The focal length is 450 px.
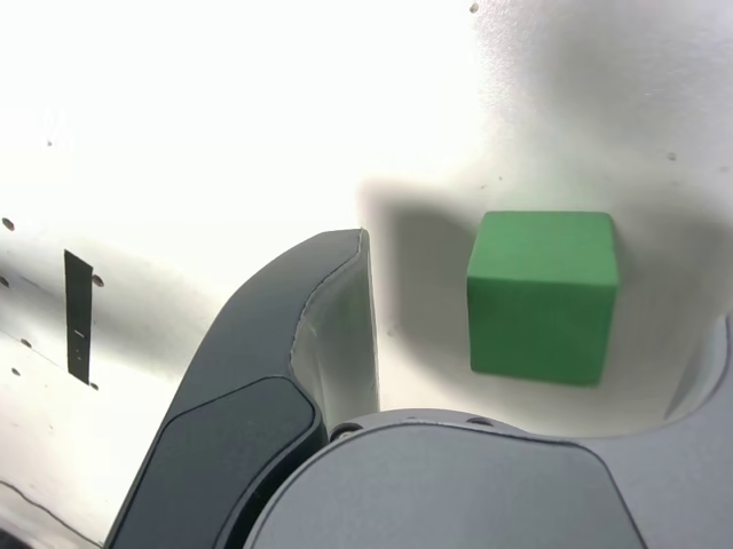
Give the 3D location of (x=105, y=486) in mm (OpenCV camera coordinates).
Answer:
(-290, 239, 500)

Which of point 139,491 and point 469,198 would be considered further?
point 469,198

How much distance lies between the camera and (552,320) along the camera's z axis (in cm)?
12.7

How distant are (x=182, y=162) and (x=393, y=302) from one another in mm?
111

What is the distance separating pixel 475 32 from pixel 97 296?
0.265 metres

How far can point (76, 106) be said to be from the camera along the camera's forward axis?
198 mm

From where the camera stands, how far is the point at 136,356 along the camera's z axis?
0.306 m

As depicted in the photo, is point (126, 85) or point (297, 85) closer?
point (297, 85)

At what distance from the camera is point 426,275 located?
0.184 meters

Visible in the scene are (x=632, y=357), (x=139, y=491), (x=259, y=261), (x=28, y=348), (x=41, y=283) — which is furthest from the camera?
(x=28, y=348)

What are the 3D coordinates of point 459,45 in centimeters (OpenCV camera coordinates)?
(2.9, -6.9, 13.2)

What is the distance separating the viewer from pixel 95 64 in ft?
0.596

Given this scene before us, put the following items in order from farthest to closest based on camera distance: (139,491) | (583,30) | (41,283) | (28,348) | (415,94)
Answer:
1. (28,348)
2. (41,283)
3. (415,94)
4. (583,30)
5. (139,491)

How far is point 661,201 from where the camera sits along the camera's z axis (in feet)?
0.450

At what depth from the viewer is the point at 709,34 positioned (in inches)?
4.41

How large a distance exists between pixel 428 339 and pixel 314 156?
0.095 m

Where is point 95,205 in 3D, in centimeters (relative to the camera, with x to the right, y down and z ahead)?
(-14.0, -3.6, 23.2)

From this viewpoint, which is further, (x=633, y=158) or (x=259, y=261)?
(x=259, y=261)

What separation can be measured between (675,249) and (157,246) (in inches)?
8.93

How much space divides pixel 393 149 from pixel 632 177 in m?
0.077

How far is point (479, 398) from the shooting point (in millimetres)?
213

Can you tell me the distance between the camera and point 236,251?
214 millimetres

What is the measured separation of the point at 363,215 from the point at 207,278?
0.101 metres
